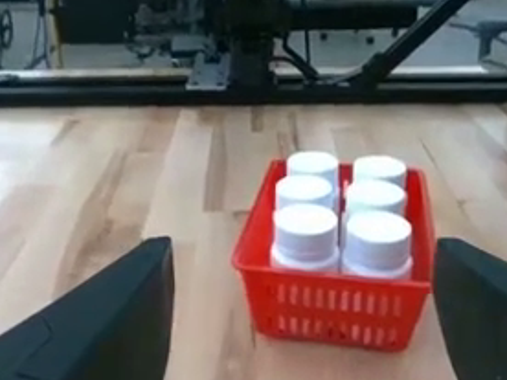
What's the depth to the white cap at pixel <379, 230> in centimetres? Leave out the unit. 30.3
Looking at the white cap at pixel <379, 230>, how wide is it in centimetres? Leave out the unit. 3.3
